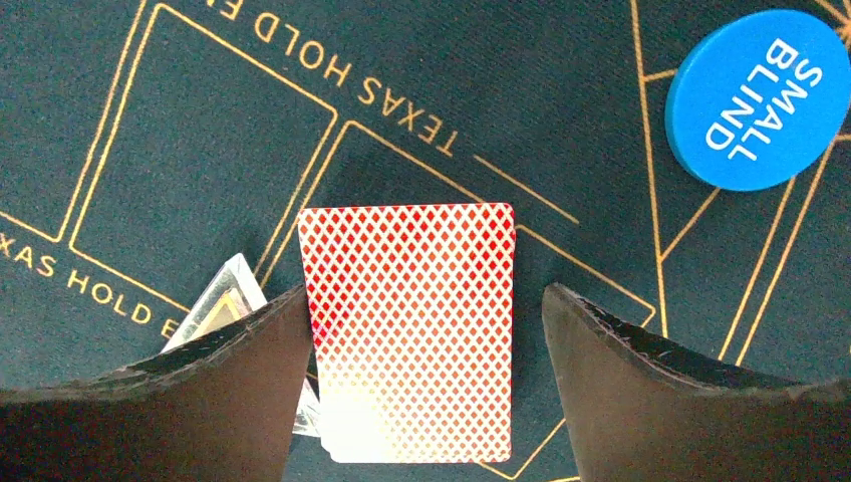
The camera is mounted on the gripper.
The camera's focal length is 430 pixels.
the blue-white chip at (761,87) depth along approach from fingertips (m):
0.032
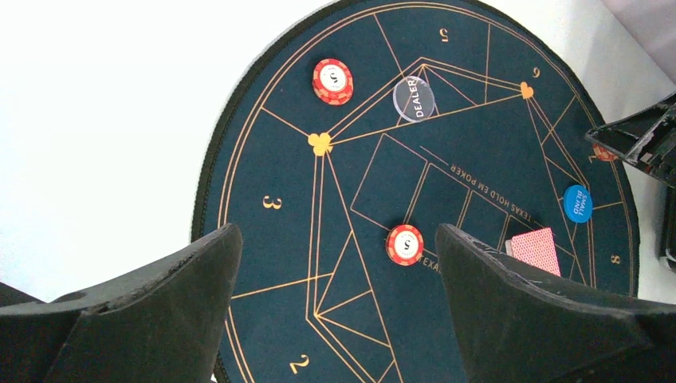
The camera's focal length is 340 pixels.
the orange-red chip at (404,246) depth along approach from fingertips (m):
0.092
